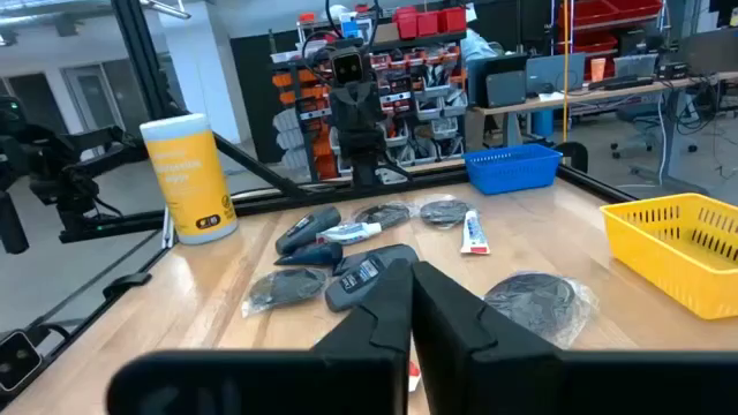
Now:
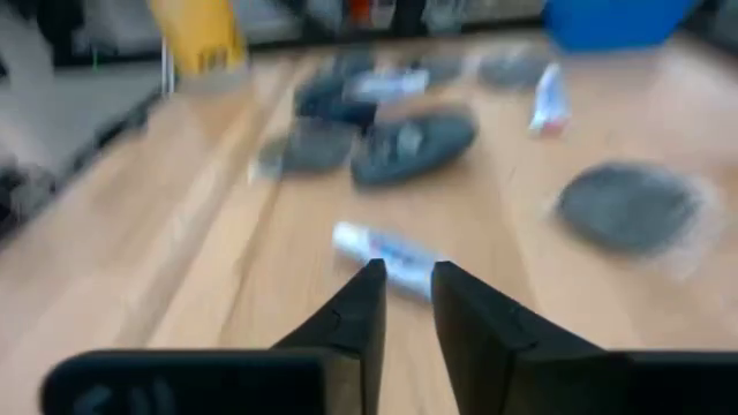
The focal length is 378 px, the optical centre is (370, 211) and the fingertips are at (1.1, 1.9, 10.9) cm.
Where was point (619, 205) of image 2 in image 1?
[524, 302]
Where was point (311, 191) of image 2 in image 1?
[295, 319]
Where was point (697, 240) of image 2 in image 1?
[575, 322]
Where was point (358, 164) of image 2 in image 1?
[330, 295]
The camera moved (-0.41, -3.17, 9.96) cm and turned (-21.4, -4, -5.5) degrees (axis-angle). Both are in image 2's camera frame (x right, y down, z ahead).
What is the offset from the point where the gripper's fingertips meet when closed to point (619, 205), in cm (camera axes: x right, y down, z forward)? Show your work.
In image 1: (524, 302)
Lens distortion: small
Corrected for the turn = (524, 302) rotated by (21.4, 4, 5.5) degrees = (549, 175)
Parallax in x = 549 − 619 = -70 px
Pixels from centre = 549 − 370 = 179 px
Depth = (focal length × move right − pixels from centre × move ahead) / parallax = (378 × (-0.41) − 179 × 9.96) / (-70) = (-154.98 − 1782.84) / (-70) = -1937.82 / (-70) = 27.7 cm
Right of the camera ≈ 18.5 cm
Down from the camera ≈ -0.4 cm
From the fingertips = (right, down, depth) − fingertips = (18.5, -0.4, 27.7) − (1.1, 1.9, 10.9) = (17.4, -2.3, 16.8) cm
Between the fingers? no
